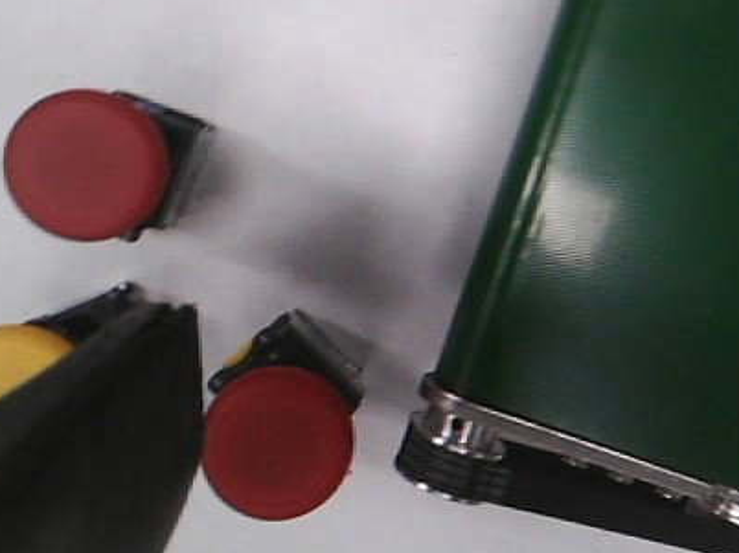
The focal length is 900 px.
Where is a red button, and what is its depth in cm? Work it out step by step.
Pixel: (87, 162)
Endpoints: (86, 90), (86, 239)
Span in the image = 239 − 90 = 149 px
Physical span ≈ 3.6 cm
Distance from the camera = focal length × physical span / span in the image = 900 × 3.6 / 149 = 21.7 cm
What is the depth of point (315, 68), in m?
0.302
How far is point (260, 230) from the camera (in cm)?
29.9
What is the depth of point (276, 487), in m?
0.227
